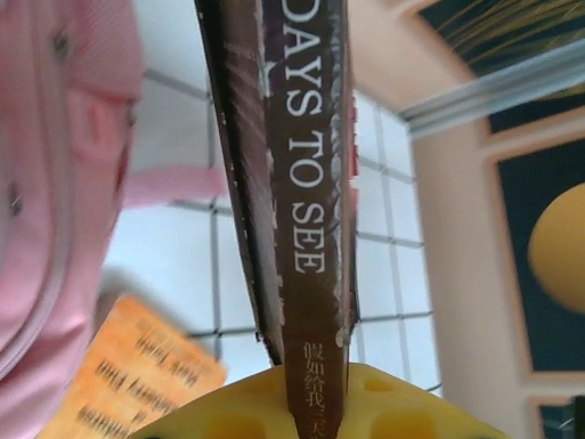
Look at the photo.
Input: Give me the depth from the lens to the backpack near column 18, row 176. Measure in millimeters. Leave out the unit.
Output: 195
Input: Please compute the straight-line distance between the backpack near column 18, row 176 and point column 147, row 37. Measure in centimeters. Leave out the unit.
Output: 20.8
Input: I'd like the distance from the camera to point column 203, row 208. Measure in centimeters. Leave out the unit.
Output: 36.9
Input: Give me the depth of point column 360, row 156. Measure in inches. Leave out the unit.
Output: 22.9
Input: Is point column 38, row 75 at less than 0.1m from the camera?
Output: no
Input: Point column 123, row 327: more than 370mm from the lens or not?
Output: no
